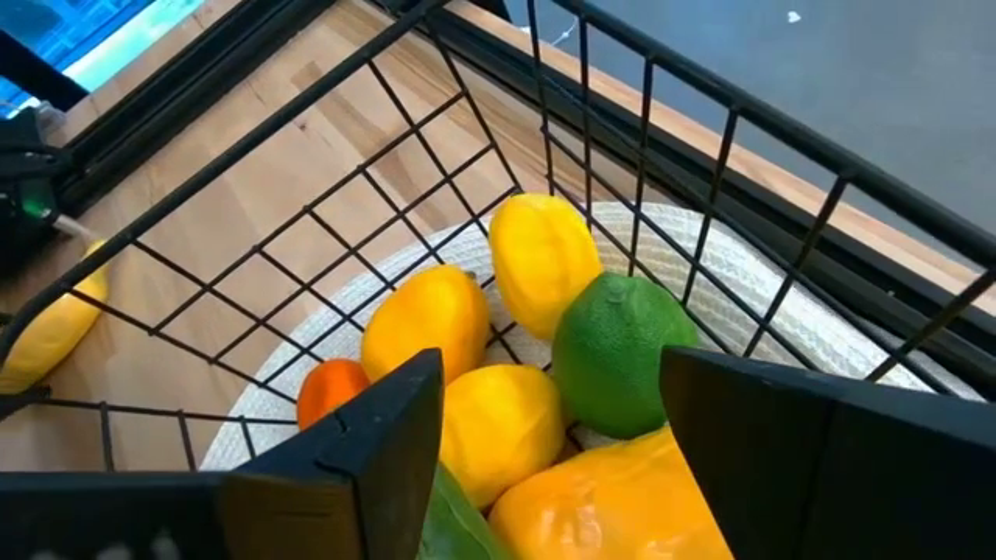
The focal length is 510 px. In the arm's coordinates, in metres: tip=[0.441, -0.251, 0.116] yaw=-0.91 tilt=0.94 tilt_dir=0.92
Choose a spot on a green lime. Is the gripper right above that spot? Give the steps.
Green lime: pixel (624, 319)
Going straight down, the gripper lands at: (610, 441)
Error right in the picture ~ 0.011 m
Error up in the picture ~ 0.033 m
Picture right, in the arm's axes = (cos(yaw), sin(yaw)) = (cos(-0.91), sin(-0.91)) = (0.614, -0.790)
Picture up, in the arm's axes = (-sin(yaw), cos(yaw)) = (0.790, 0.614)
Move = error right * picture right + error up * picture up = 0.011 * (0.614, -0.790) + 0.033 * (0.790, 0.614) = (0.033, 0.012) m
Target = tip + move = (0.441, -0.251) + (0.033, 0.012) = (0.474, -0.239) m
Distance to move = sqrt(0.033**2 + 0.012**2) = 0.035 m
Lined up (within 0.02 m)? 0.035 >= 0.02, so no
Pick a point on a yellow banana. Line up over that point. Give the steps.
Yellow banana: pixel (56, 329)
Going straight down, the gripper lands at: (610, 441)
Error right in the picture ~ -0.355 m
Error up in the picture ~ 0.100 m
Picture right, in the arm's axes = (cos(yaw), sin(yaw)) = (cos(-0.91), sin(-0.91)) = (0.614, -0.790)
Picture up, in the arm's axes = (-sin(yaw), cos(yaw)) = (0.790, 0.614)
Move = error right * picture right + error up * picture up = -0.355 * (0.614, -0.790) + 0.100 * (0.790, 0.614) = (-0.139, 0.342) m
Target = tip + move = (0.441, -0.251) + (-0.139, 0.342) = (0.302, 0.091) m
Distance to move = sqrt((-0.139)**2 + 0.342**2) = 0.369 m
Lined up before the move (within 0.02 m)? 0.369 >= 0.02, so no
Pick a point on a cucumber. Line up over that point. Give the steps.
Cucumber: pixel (458, 537)
Going straight down, the gripper lands at: (610, 441)
Error right in the picture ~ -0.041 m
Error up in the picture ~ -0.030 m
Picture right, in the arm's axes = (cos(yaw), sin(yaw)) = (cos(-0.91), sin(-0.91)) = (0.614, -0.790)
Picture up, in the arm's axes = (-sin(yaw), cos(yaw)) = (0.790, 0.614)
Move = error right * picture right + error up * picture up = -0.041 * (0.614, -0.790) + (-0.030) * (0.790, 0.614) = (-0.049, 0.014) m
Target = tip + move = (0.441, -0.251) + (-0.049, 0.014) = (0.392, -0.237) m
Distance to move = sqrt((-0.049)**2 + 0.014**2) = 0.051 m
Lined up before the move (within 0.02 m)? 0.051 >= 0.02, so no
